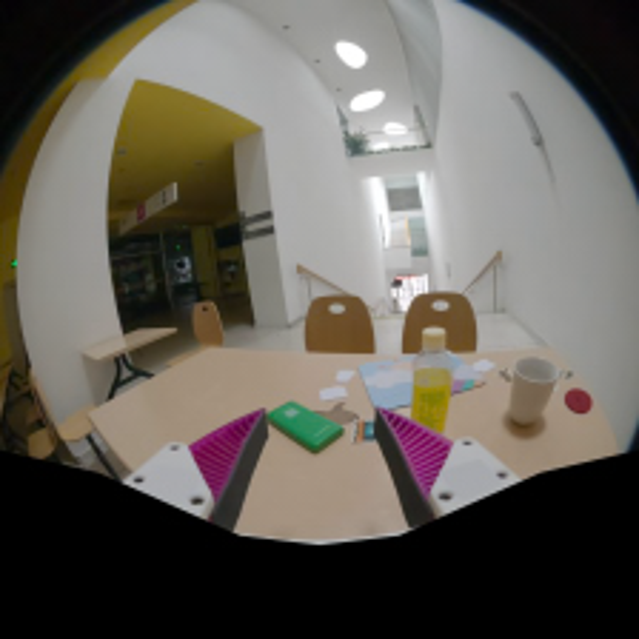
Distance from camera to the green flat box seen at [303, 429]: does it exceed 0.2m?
Yes
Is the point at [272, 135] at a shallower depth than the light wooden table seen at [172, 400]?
No
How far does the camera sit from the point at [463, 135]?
3.58m
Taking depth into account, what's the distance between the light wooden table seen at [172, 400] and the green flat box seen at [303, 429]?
0.38m
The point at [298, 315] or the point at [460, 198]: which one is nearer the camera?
The point at [298, 315]
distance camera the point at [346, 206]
5.98m
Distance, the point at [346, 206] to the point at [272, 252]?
3.35m
